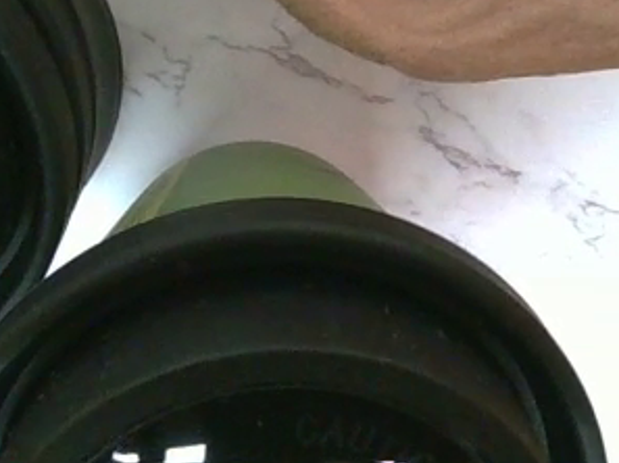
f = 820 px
Which is closer: the surface at (597, 336), the surface at (88, 441)?
A) the surface at (597, 336)
B) the surface at (88, 441)
Answer:
B
Please compute the straight-line distance between the surface at (597, 336) and the surface at (353, 284).
A) 308 millimetres
B) 612 millimetres
C) 155 millimetres
D) 1219 millimetres
Answer:
C
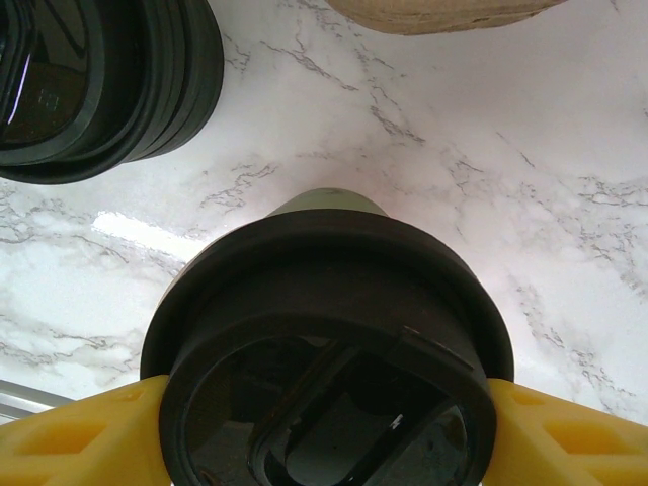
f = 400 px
Which is closer: the surface at (73, 327), the surface at (27, 43)?
A) the surface at (73, 327)
B) the surface at (27, 43)
Answer:
B
Please compute the straight-line distance between the surface at (27, 43) and the surface at (353, 312).
A) 174 millimetres
B) 65 millimetres
C) 106 millimetres
D) 39 millimetres
Answer:
C
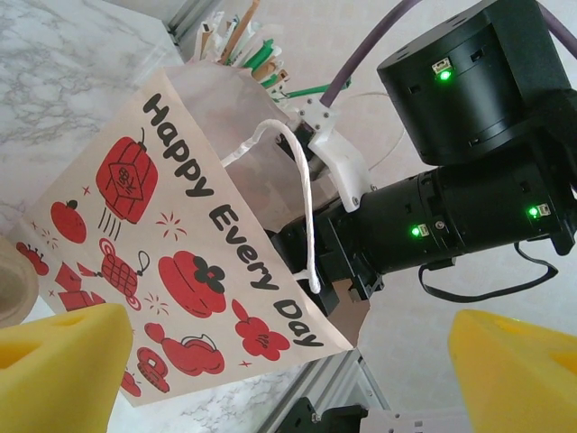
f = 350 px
Which is closer: the surface at (120, 224), the surface at (308, 207)?
A) the surface at (120, 224)
B) the surface at (308, 207)
Answer:
B
Please compute the straight-line distance between the surface at (528, 91) and the surface at (120, 224).
A) 255 millimetres
B) 436 millimetres
C) 745 millimetres
Answer:
A
